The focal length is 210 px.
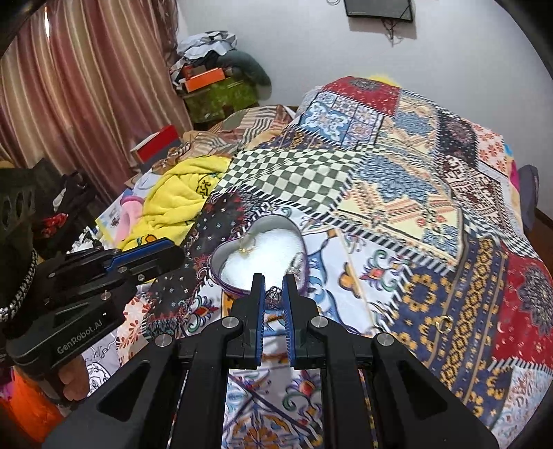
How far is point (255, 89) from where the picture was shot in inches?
59.24

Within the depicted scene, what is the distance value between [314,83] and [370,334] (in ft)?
5.189

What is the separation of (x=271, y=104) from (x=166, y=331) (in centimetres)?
181.4

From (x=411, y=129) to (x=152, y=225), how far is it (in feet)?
2.345

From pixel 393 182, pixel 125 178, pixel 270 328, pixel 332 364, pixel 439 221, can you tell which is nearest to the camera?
pixel 332 364

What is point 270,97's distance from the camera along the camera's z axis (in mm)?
1542

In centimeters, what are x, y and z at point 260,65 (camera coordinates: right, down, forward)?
(-7.1, -127.4, 131.7)

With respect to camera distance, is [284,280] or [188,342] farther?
[284,280]

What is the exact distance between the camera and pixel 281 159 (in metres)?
0.366

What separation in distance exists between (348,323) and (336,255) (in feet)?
0.253

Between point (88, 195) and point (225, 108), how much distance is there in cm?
104.5

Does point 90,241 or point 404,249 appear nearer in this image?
point 404,249

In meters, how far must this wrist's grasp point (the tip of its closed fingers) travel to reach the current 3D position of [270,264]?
0.081

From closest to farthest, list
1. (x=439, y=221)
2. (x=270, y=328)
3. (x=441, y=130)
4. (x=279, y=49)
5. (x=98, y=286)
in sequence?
(x=98, y=286) < (x=270, y=328) < (x=439, y=221) < (x=441, y=130) < (x=279, y=49)

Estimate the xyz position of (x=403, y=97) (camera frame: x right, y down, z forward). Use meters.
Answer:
(0.433, -0.424, 0.496)

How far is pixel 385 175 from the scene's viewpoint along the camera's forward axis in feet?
0.867

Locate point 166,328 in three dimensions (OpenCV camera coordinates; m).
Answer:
(-0.130, 0.125, 0.224)

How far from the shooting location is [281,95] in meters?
1.473

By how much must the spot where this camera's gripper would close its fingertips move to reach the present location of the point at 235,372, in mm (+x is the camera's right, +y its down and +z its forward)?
(-32, 94, 30)

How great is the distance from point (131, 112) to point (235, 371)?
185.2 centimetres

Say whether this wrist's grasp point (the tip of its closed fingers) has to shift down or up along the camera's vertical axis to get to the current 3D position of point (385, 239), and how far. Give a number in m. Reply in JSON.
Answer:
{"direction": "up", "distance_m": 0.024}

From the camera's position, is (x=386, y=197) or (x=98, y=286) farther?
(x=386, y=197)

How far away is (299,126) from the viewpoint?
501 millimetres

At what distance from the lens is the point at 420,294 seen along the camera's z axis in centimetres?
17.7

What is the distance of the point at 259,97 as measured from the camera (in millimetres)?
1594

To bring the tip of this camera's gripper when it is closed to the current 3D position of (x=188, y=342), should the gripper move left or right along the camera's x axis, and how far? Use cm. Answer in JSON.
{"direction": "left", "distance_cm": 3.2}

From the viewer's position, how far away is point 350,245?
231mm
